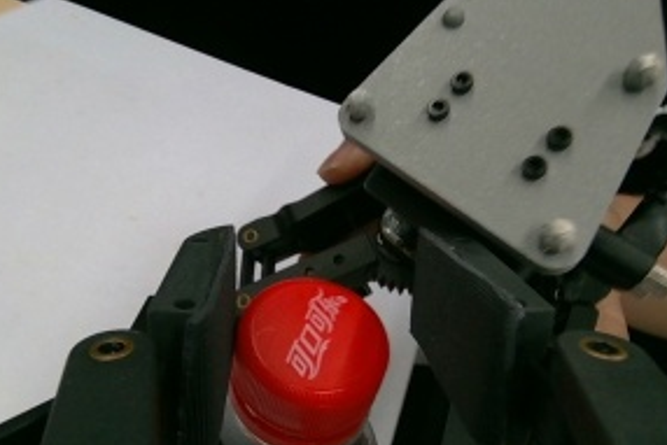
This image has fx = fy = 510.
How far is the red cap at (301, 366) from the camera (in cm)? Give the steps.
Actual size ≈ 2.9 cm
Edges: (236, 340), (375, 396)
Size in the image = √((375 − 236)² + (396 − 340)²) = 150 px
Distance = focal length × actual size / size in the image = 510 × 2.9 / 150 = 9.9 cm
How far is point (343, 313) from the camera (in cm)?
10.2
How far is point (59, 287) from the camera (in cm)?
32.6
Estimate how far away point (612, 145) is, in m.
0.089
